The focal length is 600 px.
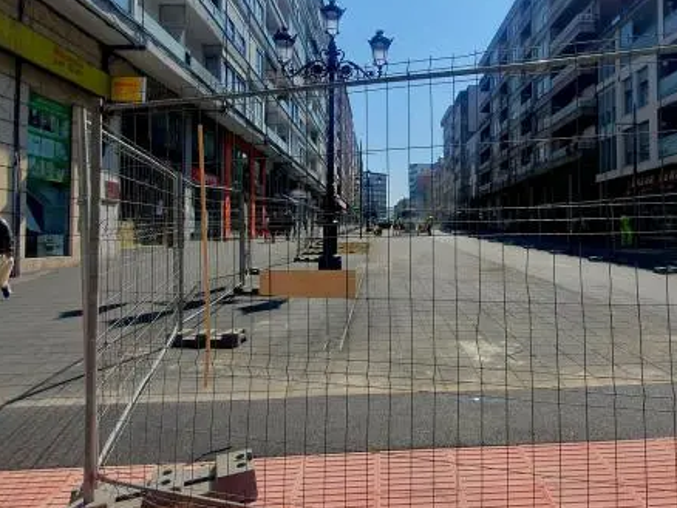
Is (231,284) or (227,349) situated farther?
(231,284)

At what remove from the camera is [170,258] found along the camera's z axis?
5.98 metres

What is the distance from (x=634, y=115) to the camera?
23.9ft

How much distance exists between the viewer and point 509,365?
6021 mm

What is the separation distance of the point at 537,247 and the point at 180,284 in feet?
11.7

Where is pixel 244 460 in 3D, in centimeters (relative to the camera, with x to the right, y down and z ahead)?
(-49, 111, 339)

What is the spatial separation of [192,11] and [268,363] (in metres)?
19.8

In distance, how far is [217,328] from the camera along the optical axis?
7.98 metres

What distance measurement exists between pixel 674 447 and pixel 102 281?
3.67 m

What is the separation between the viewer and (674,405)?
179 inches

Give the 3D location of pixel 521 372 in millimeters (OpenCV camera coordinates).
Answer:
(1780, 1143, 5751)

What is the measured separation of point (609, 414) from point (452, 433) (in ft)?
4.12

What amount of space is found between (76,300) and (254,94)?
8594mm

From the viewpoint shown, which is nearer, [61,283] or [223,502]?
[223,502]

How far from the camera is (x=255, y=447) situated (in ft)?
13.5

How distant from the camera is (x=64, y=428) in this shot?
463 cm

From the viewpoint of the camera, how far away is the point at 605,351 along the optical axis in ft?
21.7

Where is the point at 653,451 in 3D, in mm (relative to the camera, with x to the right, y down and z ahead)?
(1990, 1247, 3704)

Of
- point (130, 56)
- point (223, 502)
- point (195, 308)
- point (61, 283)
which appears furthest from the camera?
point (130, 56)

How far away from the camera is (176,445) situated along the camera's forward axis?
4.17 meters

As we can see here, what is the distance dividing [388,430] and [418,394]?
2.80ft

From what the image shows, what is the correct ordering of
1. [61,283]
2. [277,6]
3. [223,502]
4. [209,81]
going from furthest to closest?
[277,6] > [209,81] > [61,283] > [223,502]

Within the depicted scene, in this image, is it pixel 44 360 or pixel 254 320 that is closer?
pixel 44 360
